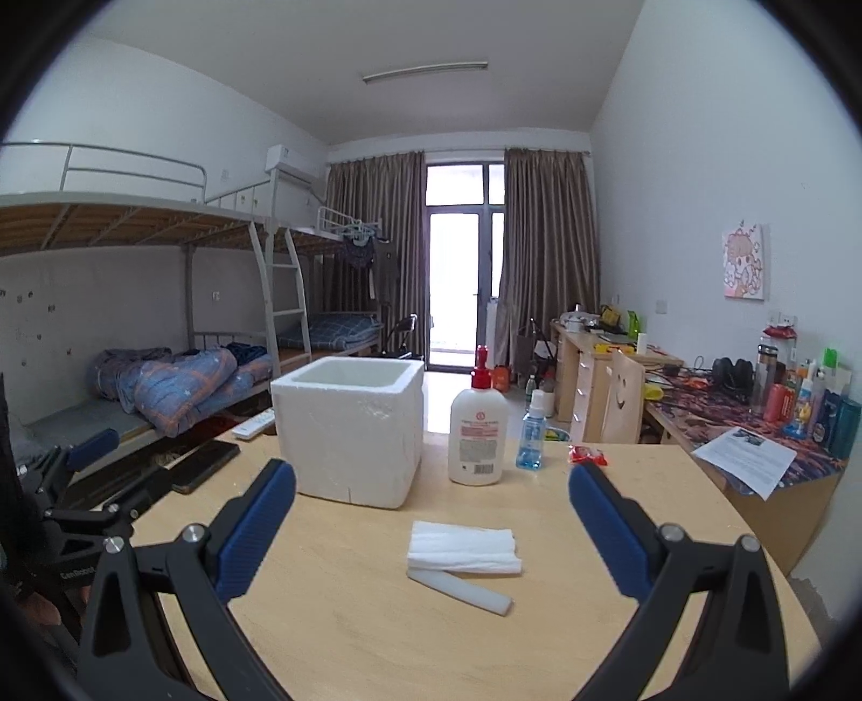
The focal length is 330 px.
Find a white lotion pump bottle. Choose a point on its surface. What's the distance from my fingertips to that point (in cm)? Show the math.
Where the fingertips would meet: pixel (434, 458), depth: about 12.9 cm
White lotion pump bottle: pixel (477, 432), depth: about 43.3 cm
Ahead = object depth - fingertip depth = 43.3 - 12.9 = 30.4 cm
Right of the fingertips: about 5.9 cm
Down from the fingertips: about 4.9 cm
Total distance = sqrt(ahead^2 + right^2 + down^2) = sqrt(30.4^2 + 5.9^2 + 4.9^2) = 31.4 cm
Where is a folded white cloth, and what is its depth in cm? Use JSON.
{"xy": [463, 548], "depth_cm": 31.6}
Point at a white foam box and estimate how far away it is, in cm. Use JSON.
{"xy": [350, 432], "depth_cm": 37.5}
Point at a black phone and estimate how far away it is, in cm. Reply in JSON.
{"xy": [207, 464], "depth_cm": 43.1}
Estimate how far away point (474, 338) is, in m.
3.95
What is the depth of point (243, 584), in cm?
6.3
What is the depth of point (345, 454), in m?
0.38
